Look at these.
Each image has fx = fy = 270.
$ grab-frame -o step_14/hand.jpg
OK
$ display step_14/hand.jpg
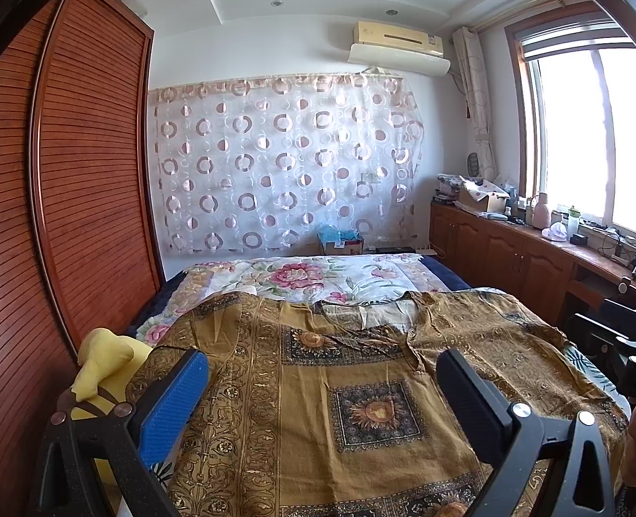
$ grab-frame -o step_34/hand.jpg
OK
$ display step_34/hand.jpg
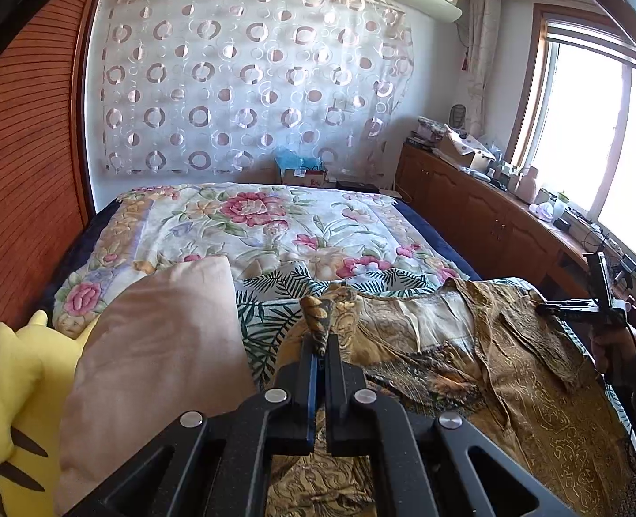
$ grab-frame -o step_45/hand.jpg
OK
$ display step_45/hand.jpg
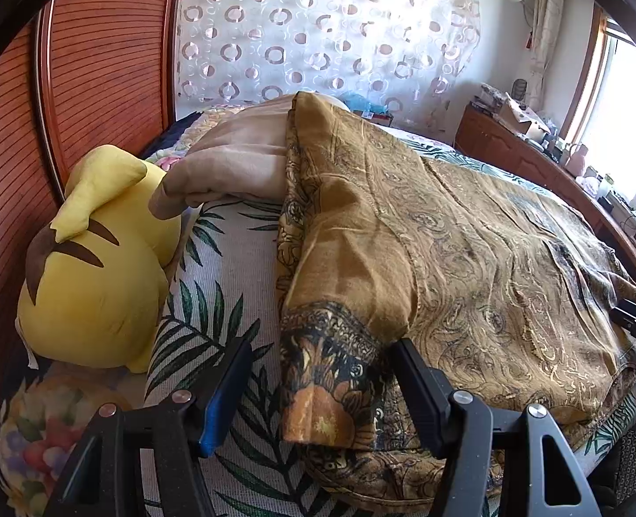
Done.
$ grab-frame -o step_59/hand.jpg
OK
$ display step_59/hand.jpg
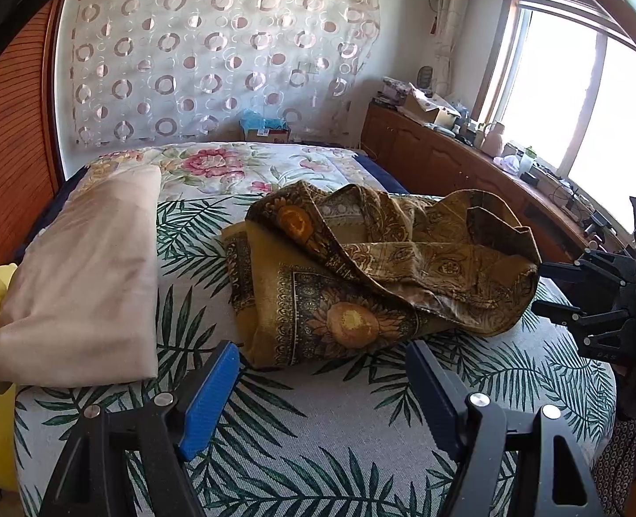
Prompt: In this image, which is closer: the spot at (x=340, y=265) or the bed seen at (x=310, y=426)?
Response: the bed seen at (x=310, y=426)

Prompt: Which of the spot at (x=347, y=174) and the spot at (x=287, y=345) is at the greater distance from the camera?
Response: the spot at (x=347, y=174)

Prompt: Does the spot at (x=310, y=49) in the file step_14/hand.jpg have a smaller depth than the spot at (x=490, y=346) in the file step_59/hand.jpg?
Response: nope

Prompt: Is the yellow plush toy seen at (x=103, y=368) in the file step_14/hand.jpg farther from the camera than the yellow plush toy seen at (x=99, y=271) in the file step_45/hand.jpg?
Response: yep

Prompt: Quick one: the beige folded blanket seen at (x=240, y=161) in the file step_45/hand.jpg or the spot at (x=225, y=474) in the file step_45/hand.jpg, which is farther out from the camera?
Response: the beige folded blanket seen at (x=240, y=161) in the file step_45/hand.jpg

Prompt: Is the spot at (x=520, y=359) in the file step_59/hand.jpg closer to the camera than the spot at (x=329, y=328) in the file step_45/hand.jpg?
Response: nope

